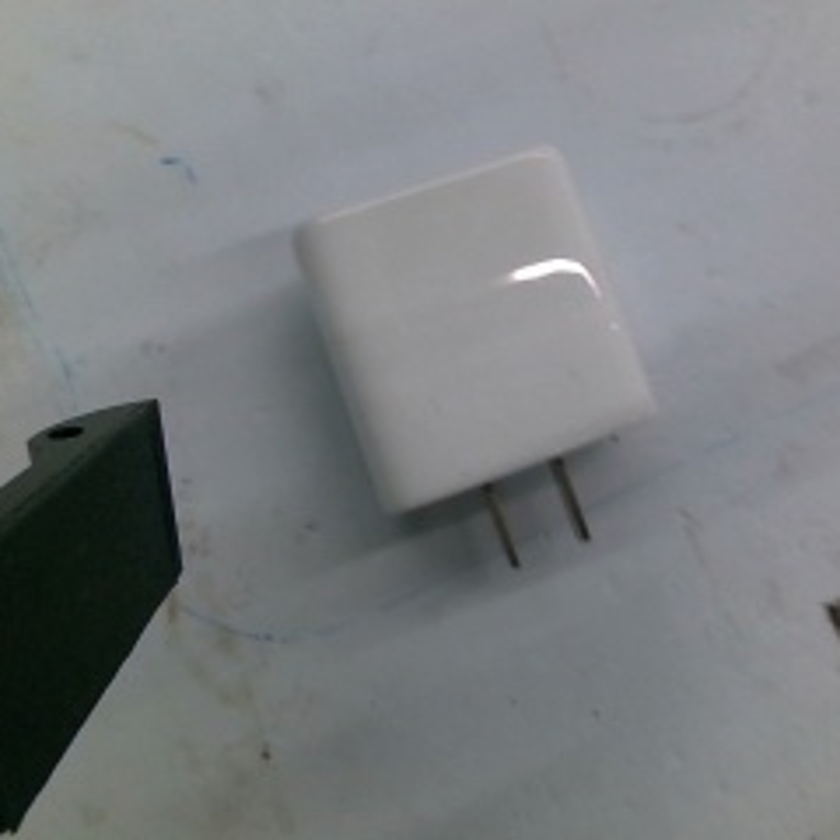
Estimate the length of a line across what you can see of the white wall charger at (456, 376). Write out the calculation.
True size ≈ 4.5 cm
Opposite edges: (352, 413), (620, 320)
Size in the image = sqrt((620 - 352)^2 + (413 - 320)^2) = 284 px
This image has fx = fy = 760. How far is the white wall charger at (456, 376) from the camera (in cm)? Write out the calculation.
Distance = focal length * true size / size in the image = 760 * 4.5 / 284 = 12.0 cm
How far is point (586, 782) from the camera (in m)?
0.140
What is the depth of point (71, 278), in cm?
13.9
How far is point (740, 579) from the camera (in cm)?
14.7
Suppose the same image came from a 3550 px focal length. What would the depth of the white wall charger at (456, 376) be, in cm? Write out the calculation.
Distance = focal length * true size / size in the image = 3550 * 4.5 / 284 = 56.2 cm
